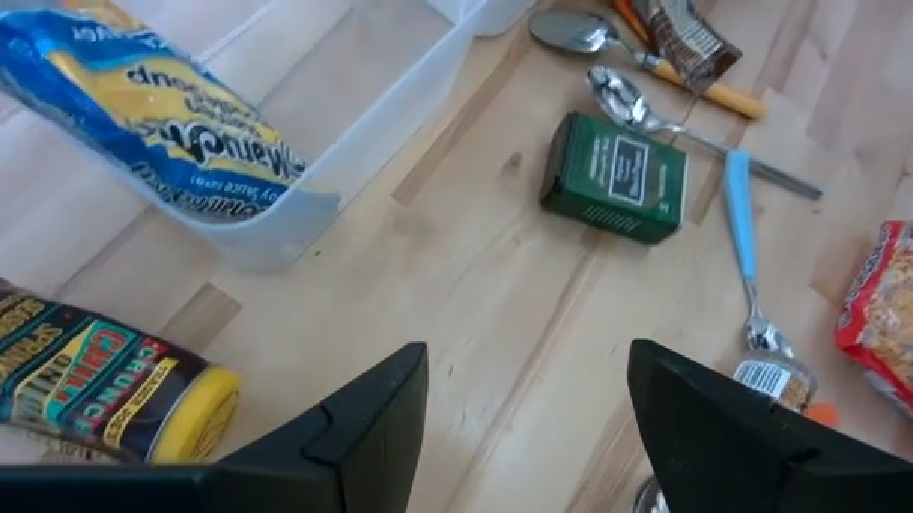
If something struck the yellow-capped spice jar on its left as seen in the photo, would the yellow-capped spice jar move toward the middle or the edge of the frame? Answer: The middle
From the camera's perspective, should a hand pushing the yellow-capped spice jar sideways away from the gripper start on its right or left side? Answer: Right
